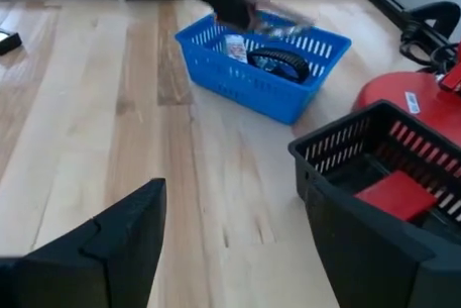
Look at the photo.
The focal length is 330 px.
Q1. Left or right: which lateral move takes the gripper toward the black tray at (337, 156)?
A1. Right

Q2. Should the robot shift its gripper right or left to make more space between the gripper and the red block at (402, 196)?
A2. Left

